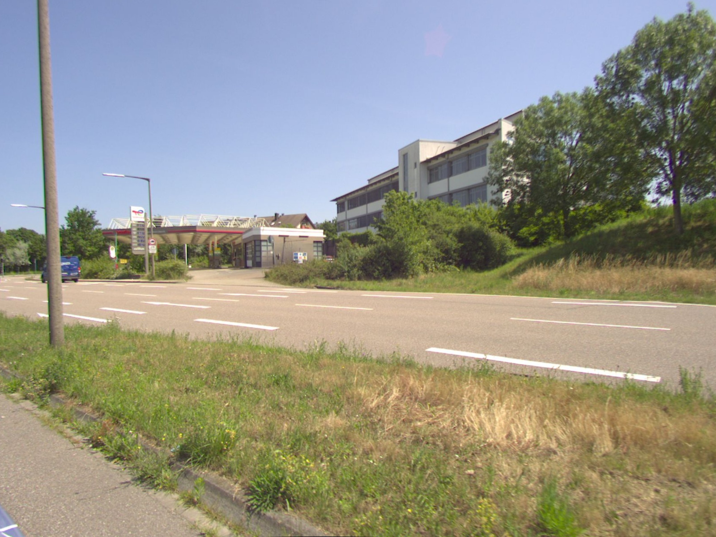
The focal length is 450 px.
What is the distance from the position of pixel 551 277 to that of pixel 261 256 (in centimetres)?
3620

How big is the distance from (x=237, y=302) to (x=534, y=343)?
1224cm

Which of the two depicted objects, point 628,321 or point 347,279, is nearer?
point 628,321

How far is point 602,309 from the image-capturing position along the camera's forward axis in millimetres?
11813

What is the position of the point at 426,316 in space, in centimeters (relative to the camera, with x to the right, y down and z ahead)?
(171, 118, 1143)

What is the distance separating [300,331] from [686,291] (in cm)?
1207

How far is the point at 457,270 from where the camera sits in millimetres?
28251

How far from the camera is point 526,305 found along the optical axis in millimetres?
13004

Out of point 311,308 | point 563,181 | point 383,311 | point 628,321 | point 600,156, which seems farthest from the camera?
point 563,181

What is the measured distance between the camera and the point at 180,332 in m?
10.1

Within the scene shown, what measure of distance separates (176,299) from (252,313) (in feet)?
27.1

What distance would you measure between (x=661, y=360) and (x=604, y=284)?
10510 millimetres

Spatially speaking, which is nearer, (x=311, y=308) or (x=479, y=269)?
(x=311, y=308)

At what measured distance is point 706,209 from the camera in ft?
77.9

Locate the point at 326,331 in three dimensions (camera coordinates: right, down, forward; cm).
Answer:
(-68, 131, 944)

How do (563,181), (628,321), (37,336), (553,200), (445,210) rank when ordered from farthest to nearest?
1. (445,210)
2. (563,181)
3. (553,200)
4. (628,321)
5. (37,336)

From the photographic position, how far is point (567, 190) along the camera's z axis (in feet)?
97.9

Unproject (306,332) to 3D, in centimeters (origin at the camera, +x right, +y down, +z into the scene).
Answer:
(-110, 134, 950)

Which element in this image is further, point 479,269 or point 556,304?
point 479,269

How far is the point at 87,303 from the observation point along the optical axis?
19.2m

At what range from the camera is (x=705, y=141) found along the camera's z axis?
18517mm

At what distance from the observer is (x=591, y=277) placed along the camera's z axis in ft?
54.8

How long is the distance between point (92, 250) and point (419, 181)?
45777 millimetres
